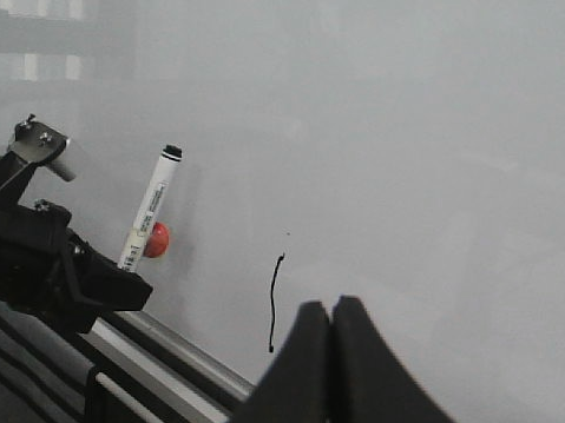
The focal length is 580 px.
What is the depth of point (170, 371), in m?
0.55
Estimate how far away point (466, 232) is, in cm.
33.7
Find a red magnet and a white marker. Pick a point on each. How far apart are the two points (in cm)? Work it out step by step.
Red magnet: pixel (157, 244), depth ~ 45.4 cm
White marker: pixel (157, 189), depth ~ 44.0 cm
Gap across the image ~ 4.4 cm
Depth gap = 45.4 - 44.0 = 1.4 cm
Total distance = sqrt(gap across the image**2 + depth gap**2) = sqrt(4.4**2 + 1.4**2) = 4.6 cm
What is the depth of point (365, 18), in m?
0.36
